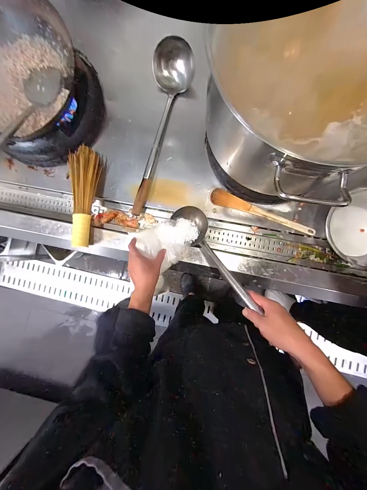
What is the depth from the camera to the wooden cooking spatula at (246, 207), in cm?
61.3
